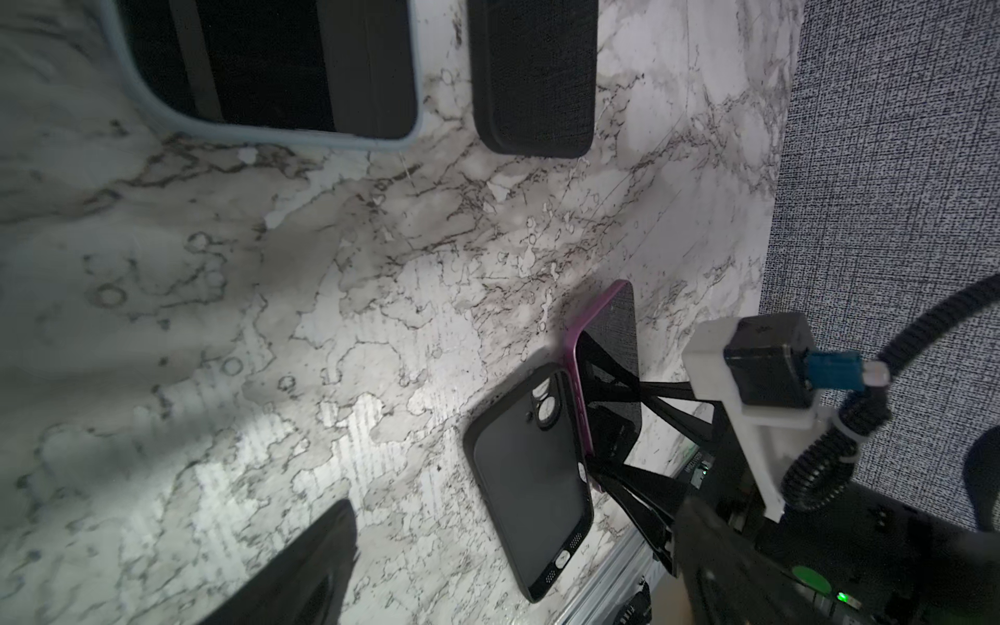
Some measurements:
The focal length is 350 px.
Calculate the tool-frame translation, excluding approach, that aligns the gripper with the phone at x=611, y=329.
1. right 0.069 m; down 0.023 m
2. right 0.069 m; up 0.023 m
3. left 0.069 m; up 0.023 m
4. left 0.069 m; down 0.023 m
1. right 0.069 m; down 0.023 m
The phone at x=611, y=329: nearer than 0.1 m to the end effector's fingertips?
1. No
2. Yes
1. No
